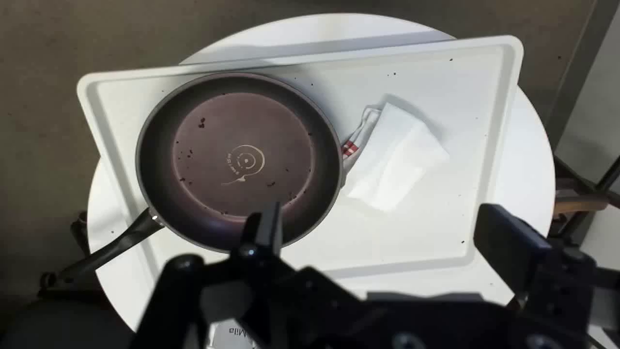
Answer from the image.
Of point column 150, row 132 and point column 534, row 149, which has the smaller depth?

point column 150, row 132

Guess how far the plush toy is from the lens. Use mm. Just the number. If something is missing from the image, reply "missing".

missing

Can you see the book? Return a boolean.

False

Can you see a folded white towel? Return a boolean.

True

